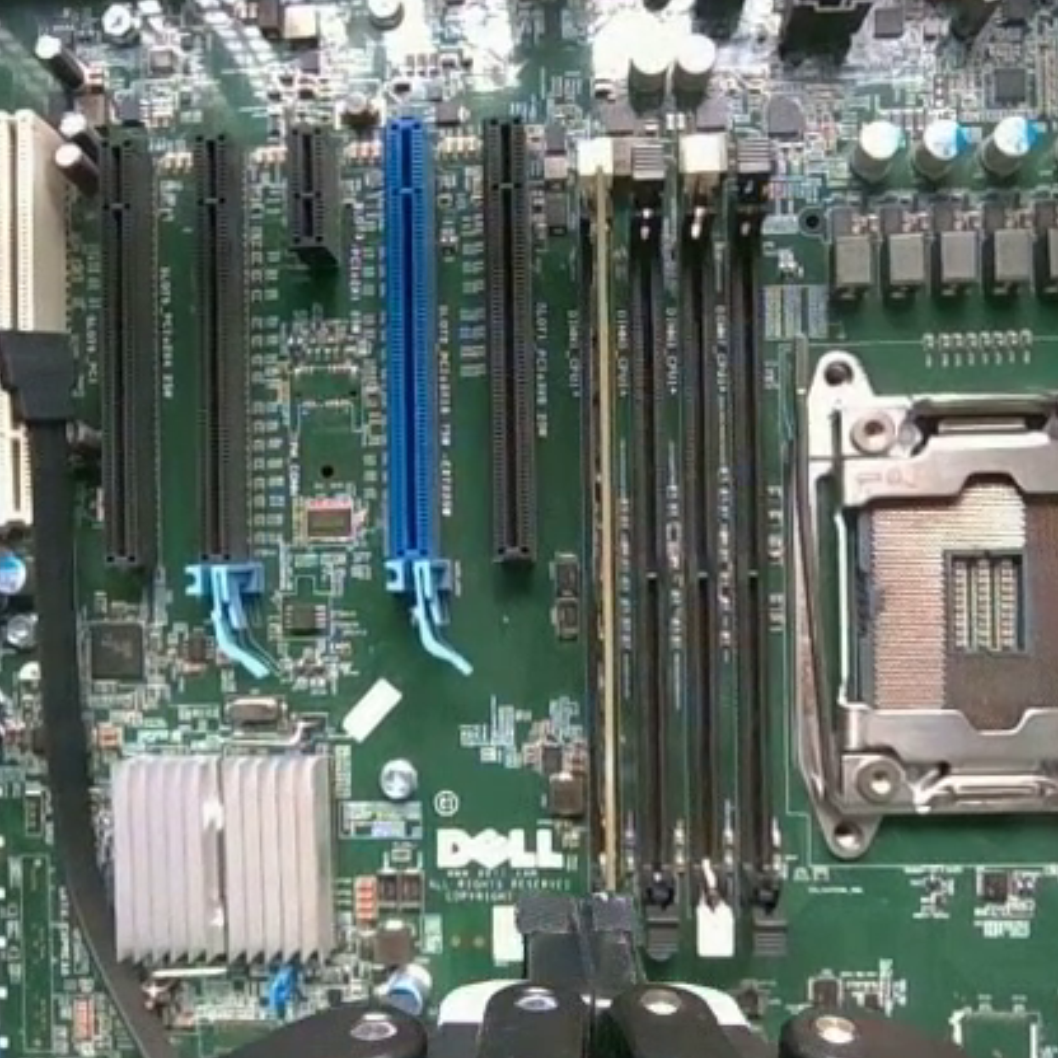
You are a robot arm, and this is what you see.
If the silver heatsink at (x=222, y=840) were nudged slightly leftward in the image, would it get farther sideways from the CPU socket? yes
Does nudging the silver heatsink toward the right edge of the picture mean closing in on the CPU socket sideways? yes
